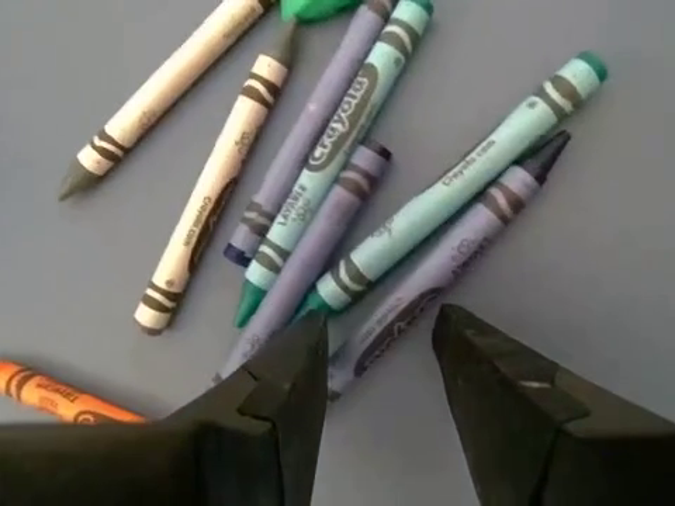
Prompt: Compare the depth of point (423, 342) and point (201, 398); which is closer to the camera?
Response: Point (201, 398)

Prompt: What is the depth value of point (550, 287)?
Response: 10.1 cm

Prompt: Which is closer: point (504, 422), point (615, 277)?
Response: Point (504, 422)

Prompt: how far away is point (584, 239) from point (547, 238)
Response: 0.8 cm

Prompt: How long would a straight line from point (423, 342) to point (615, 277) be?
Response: 4.4 cm

